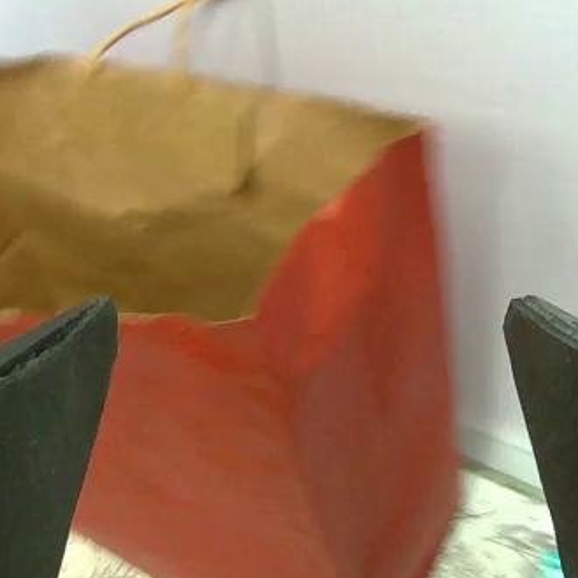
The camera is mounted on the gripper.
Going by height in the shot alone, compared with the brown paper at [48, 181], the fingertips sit lower.
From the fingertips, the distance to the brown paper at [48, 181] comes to 307 mm.
